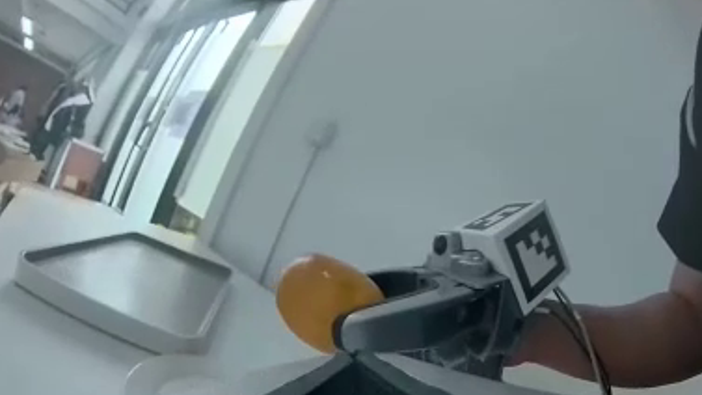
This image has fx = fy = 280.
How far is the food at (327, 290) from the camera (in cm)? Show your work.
True span ≈ 6.3 cm
Endpoints: (289, 331), (351, 266)
Span in the image = √((351 − 289)² + (331 − 266)²) = 90 px
Distance = focal length × true span ÷ span in the image = 280 × 6.3 ÷ 90 = 19.6 cm
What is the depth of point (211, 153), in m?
1.720
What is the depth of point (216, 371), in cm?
29.8
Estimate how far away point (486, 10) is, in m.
0.772
